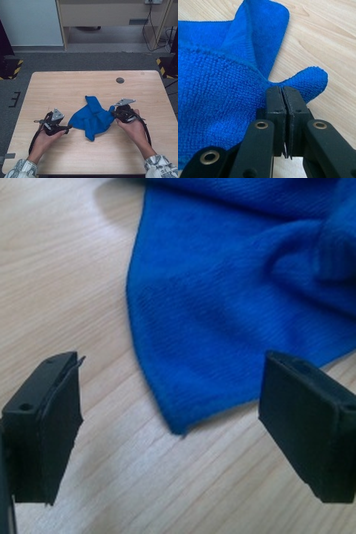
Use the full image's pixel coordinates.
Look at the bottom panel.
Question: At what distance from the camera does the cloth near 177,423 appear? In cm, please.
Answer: I'd estimate 12.8cm.

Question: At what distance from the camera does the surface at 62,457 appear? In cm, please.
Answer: I'd estimate 7.7cm.

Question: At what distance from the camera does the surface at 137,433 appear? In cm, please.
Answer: I'd estimate 12.6cm.

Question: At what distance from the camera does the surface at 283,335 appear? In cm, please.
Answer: I'd estimate 15.4cm.

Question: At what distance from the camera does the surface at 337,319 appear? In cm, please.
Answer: I'd estimate 16.1cm.

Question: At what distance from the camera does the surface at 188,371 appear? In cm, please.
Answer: I'd estimate 14.1cm.

